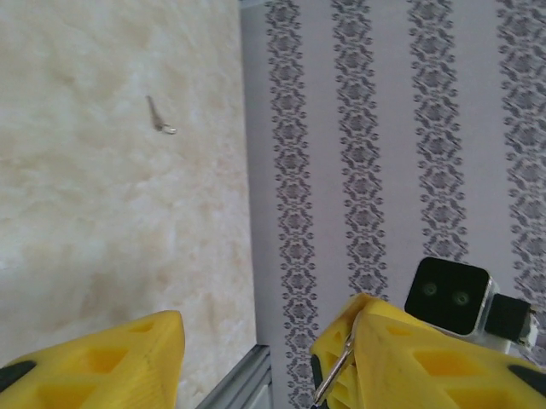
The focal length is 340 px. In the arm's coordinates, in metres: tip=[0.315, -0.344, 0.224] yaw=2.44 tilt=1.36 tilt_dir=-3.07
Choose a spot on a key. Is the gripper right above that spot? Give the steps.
Key: at (159, 124)
Spot straight below the gripper: left of the picture
Gap right in the picture ≈ 0.194 m
Gap up in the picture ≈ 0.209 m
Picture right, in the arm's axes = (cos(yaw), sin(yaw)) = (cos(2.44), sin(2.44)) = (-0.764, 0.645)
Picture up, in the arm's axes = (-sin(yaw), cos(yaw)) = (-0.645, -0.764)
Move = gap right * picture right + gap up * picture up = 0.194 * (-0.764, 0.645) + 0.209 * (-0.645, -0.764) = (-0.283, -0.035) m
New position = tip + move = (0.315, -0.344) + (-0.283, -0.035) = (0.032, -0.379) m
Length of the move = sqrt((-0.283)^2 + (-0.035)^2) = 0.285 m
Lined up (within 0.02 m)? 0.285 >= 0.02, so no
